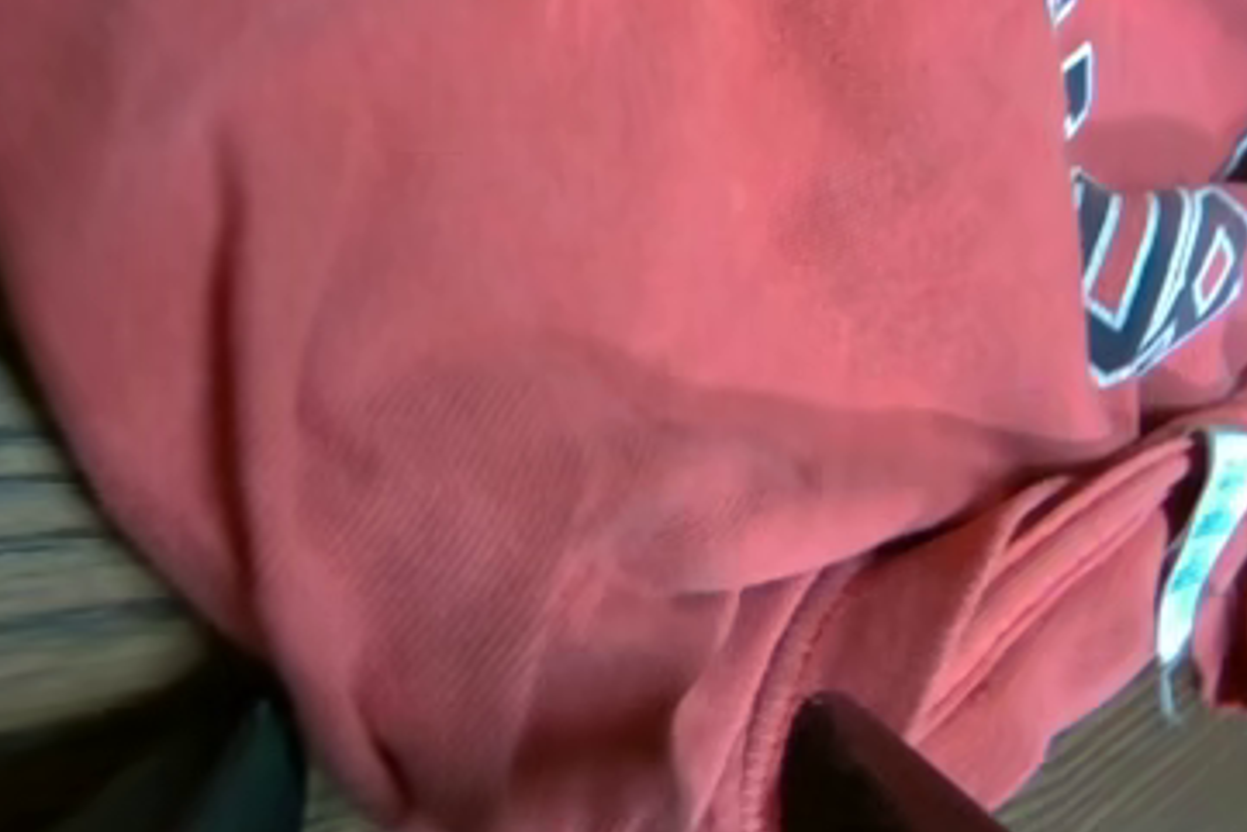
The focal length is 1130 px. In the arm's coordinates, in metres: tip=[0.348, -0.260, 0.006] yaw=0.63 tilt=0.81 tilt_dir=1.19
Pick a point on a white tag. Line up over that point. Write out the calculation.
White tag: pixel (1241, 453)
Spot straight below the gripper: (505, 718)
Error right in the picture: about 0.125 m
Error up in the picture: about 0.012 m
Picture right, in the arm's axes = (cos(yaw), sin(yaw)) = (cos(0.63), sin(0.63)) = (0.808, 0.589)
Picture up, in the arm's axes = (-sin(yaw), cos(yaw)) = (-0.589, 0.808)
Move = error right * picture right + error up * picture up = 0.125 * (0.808, 0.589) + 0.012 * (-0.589, 0.808) = (0.094, 0.083) m
New position = tip + move = (0.348, -0.260) + (0.094, 0.083) = (0.442, -0.177) m
Length of the move = sqrt(0.094^2 + 0.083^2) = 0.125 m
Already lined up (within 0.02 m)? 0.125 >= 0.02, so no
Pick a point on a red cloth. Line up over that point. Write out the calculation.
Red cloth: pixel (502, 70)
Spot straight below the gripper: (505, 718)
Error right in the picture: about 0.002 m
Error up in the picture: about 0.057 m
Picture right, in the arm's axes = (cos(yaw), sin(yaw)) = (cos(0.63), sin(0.63)) = (0.808, 0.589)
Picture up, in the arm's axes = (-sin(yaw), cos(yaw)) = (-0.589, 0.808)
Move = error right * picture right + error up * picture up = 0.002 * (0.808, 0.589) + 0.057 * (-0.589, 0.808) = (-0.032, 0.047) m
New position = tip + move = (0.348, -0.260) + (-0.032, 0.047) = (0.316, -0.213) m
Length of the move = sqrt((-0.032)^2 + 0.047^2) = 0.057 m
Already lined up (within 0.02 m)? 0.057 >= 0.02, so no
